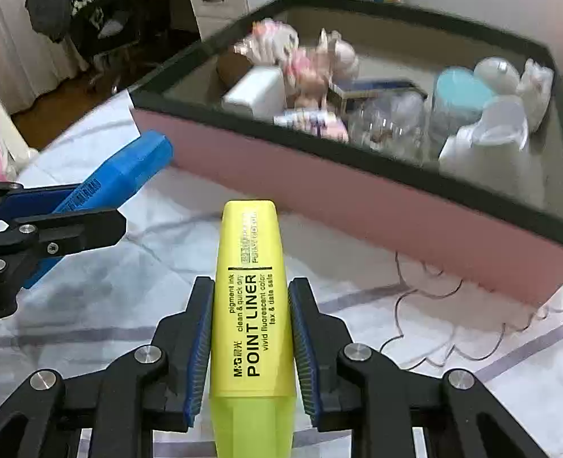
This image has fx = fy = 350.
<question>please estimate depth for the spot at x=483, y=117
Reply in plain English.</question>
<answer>As far as I can tell, the spot at x=483, y=117 is 175 millimetres from the camera.</answer>
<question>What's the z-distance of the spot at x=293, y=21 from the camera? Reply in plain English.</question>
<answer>The camera is separated from the spot at x=293, y=21 by 331 millimetres.</answer>
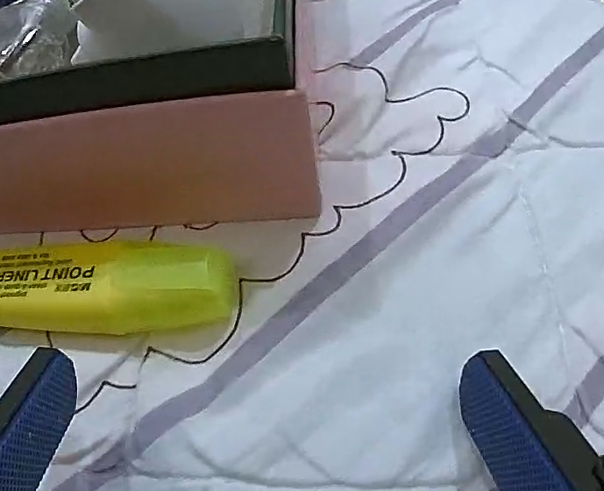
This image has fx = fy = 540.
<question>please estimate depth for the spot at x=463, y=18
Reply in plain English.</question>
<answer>As far as I can tell, the spot at x=463, y=18 is 192 millimetres from the camera.</answer>
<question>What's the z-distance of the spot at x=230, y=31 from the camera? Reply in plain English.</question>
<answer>The camera is separated from the spot at x=230, y=31 by 167 millimetres.</answer>
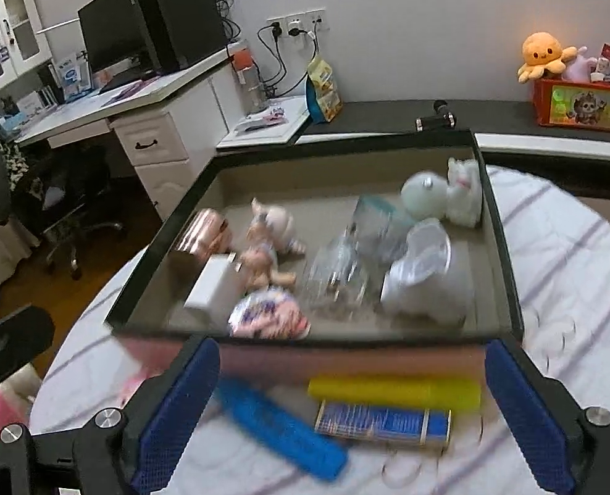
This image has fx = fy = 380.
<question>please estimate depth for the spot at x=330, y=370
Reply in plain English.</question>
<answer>As far as I can tell, the spot at x=330, y=370 is 214 millimetres from the camera.</answer>
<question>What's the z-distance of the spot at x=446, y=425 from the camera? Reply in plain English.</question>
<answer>The camera is separated from the spot at x=446, y=425 by 182 millimetres.</answer>
